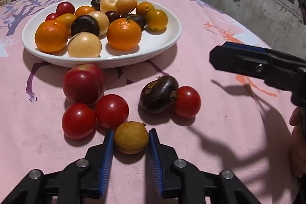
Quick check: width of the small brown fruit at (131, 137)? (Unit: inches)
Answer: 1.0 inches
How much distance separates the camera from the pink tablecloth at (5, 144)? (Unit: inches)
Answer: 4.3 inches
